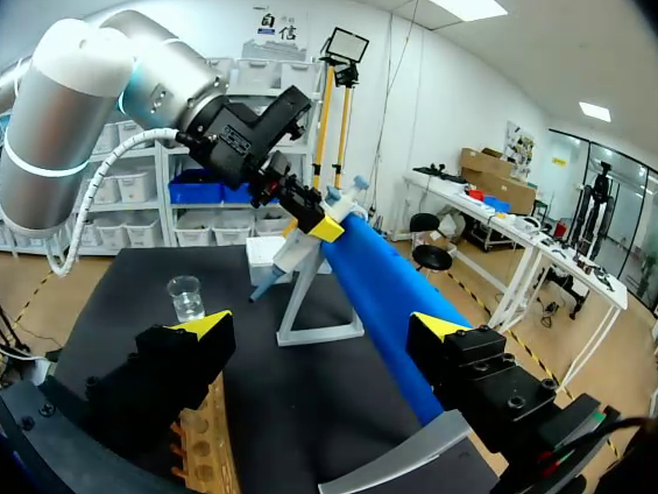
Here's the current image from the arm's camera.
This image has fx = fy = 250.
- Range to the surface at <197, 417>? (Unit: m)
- 0.194 metres from the camera.
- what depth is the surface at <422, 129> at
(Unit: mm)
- 2470 millimetres from the camera.
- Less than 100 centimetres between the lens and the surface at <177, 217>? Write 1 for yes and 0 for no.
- 0
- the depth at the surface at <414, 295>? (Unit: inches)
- About 6.5 inches.
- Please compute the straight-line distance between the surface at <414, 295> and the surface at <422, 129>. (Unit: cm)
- Roughly 287.2 centimetres in a straight line.
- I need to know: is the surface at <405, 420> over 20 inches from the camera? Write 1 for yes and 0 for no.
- 0
